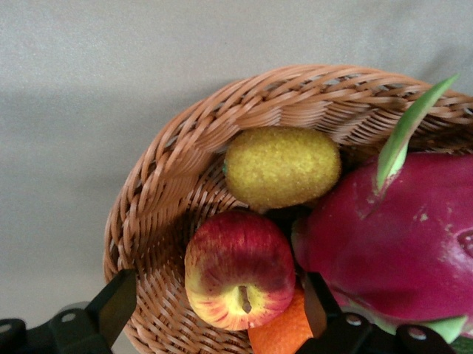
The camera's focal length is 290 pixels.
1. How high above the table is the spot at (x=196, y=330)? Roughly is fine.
approximately 0.04 m
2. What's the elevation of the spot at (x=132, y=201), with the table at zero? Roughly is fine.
approximately 0.07 m
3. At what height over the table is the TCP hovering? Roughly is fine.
approximately 0.07 m
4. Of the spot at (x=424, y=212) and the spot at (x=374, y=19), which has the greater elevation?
the spot at (x=424, y=212)
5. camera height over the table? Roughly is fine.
approximately 0.21 m
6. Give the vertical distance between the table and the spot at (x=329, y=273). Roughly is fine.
approximately 0.08 m
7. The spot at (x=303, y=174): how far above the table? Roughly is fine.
approximately 0.07 m
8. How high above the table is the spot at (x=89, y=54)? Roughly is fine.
approximately 0.00 m
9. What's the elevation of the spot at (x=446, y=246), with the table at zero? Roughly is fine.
approximately 0.11 m
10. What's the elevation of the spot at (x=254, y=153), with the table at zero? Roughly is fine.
approximately 0.06 m
